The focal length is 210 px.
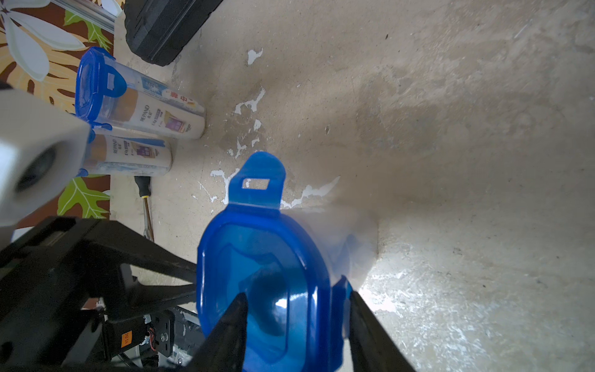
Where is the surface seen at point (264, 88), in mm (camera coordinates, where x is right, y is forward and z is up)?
(-44, 296, 128)

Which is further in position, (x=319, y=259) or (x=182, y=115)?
(x=182, y=115)

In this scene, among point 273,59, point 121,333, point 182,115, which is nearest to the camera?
point 273,59

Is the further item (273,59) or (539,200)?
(273,59)

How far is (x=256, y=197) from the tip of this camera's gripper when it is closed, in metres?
0.050

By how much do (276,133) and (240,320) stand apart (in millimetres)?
230

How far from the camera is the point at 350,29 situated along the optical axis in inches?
9.12

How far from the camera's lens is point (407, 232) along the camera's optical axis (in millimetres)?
195

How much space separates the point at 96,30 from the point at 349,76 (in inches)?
33.90

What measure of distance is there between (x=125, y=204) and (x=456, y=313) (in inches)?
26.71

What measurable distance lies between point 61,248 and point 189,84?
365 mm

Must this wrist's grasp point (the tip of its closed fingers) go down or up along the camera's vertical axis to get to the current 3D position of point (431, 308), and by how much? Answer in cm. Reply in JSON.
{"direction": "down", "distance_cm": 5.0}

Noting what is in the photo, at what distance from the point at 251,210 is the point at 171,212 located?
39.2 centimetres

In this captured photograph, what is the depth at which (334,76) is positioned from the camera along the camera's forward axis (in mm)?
240

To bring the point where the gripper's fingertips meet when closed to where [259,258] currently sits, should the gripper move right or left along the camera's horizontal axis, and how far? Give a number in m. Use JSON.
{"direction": "left", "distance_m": 0.018}

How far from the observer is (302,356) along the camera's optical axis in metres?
0.083

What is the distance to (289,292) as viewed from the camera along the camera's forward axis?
88 millimetres

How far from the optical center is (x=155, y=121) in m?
0.303

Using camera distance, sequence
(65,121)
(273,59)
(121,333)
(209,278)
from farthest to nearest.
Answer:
(121,333) → (273,59) → (209,278) → (65,121)

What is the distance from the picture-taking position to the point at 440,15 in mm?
187

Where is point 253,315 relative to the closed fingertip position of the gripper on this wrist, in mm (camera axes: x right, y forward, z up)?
(-21, 6, -8)

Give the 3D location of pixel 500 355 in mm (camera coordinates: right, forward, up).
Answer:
(157, 159, -121)

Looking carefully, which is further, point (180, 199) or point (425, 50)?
point (180, 199)

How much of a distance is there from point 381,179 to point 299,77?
156 millimetres

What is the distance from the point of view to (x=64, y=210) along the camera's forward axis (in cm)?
55.9

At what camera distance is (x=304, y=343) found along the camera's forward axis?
83 millimetres

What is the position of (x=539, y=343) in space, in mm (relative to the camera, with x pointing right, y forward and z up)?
(174, 149, -105)
